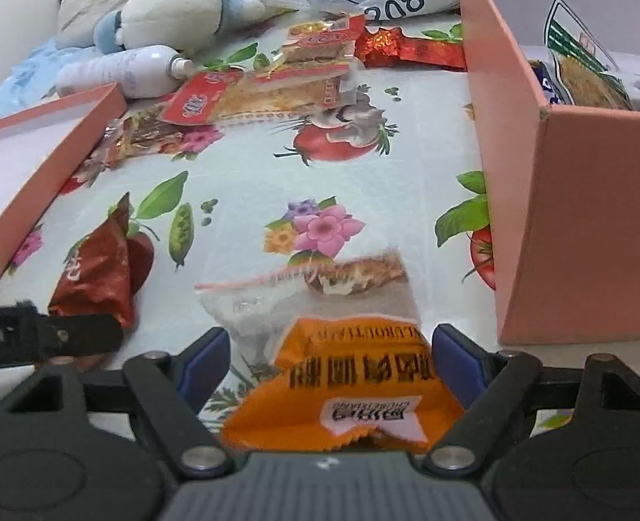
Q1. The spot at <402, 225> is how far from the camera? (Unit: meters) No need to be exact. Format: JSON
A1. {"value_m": 0.24}

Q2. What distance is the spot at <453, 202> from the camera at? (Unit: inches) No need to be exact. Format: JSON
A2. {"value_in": 10}

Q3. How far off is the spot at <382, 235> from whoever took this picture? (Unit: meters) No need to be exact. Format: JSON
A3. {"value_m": 0.24}

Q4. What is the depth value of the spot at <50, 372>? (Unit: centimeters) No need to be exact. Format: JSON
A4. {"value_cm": 8}

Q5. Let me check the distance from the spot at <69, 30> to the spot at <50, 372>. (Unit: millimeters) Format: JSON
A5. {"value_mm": 1002}

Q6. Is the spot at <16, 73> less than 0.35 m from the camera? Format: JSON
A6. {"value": false}

